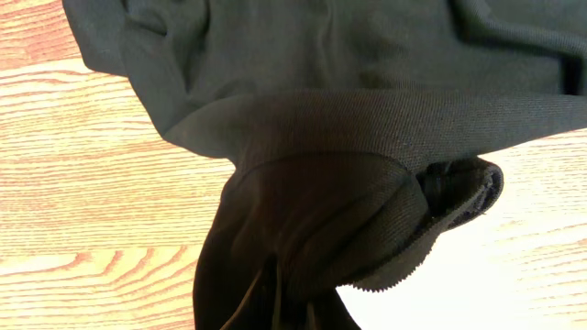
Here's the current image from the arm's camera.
Question: Let me know the depth of the spot at (535, 220). A rough figure will do.
Answer: 8 inches

Question: Let me know the depth of the spot at (304, 296). A rough figure will do.
Answer: 3 inches

Question: Let me know the depth of the spot at (170, 93). A rough figure will do.
Answer: 8 inches

Question: Let me know the depth of the spot at (277, 92). A rough figure will do.
Answer: 8 inches

Question: Let me know the depth of the spot at (182, 291). A rough figure will do.
Answer: 10 inches

